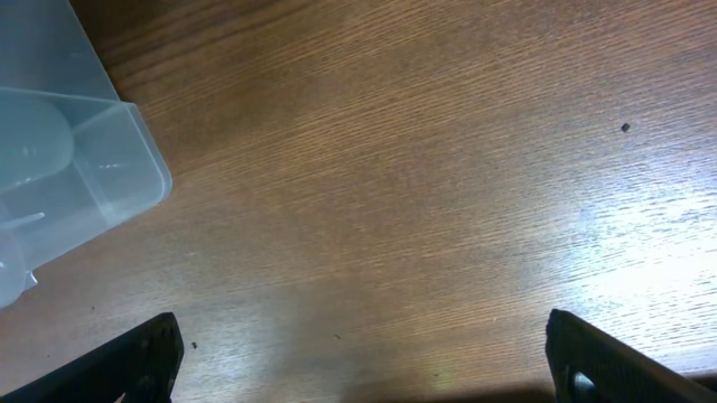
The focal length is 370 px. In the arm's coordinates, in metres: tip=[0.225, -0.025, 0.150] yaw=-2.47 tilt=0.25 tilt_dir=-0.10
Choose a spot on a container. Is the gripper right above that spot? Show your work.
Container: pixel (85, 177)
Spot straight below the gripper: (398, 192)
Gap right in the image ≈ -0.251 m
Gap up in the image ≈ 0.001 m
Image right, in the arm's axes = (cos(yaw), sin(yaw)) = (cos(-2.47), sin(-2.47)) = (-0.783, -0.622)
Image up, in the arm's axes = (-sin(yaw), cos(yaw)) = (0.622, -0.783)
Move = gap right × image right + gap up × image up = -0.251 × (-0.783, -0.622) + 0.001 × (0.622, -0.783) = (0.197, 0.155) m
New position = tip + move = (0.225, -0.025) + (0.197, 0.155) = (0.422, 0.130) m
Distance to move = √(0.197² + 0.155²) = 0.251 m
Lined up (within 0.02 m)? 0.251 ≥ 0.02, so no
